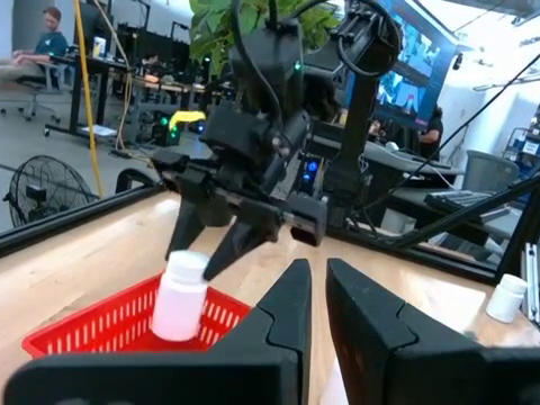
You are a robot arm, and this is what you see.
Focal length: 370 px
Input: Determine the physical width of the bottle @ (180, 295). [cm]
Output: 4.0 cm
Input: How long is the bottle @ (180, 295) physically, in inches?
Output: 3.0 in
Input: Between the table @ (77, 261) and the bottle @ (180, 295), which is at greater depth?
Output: The table
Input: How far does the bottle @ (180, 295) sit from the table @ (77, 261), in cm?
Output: 21.9 cm
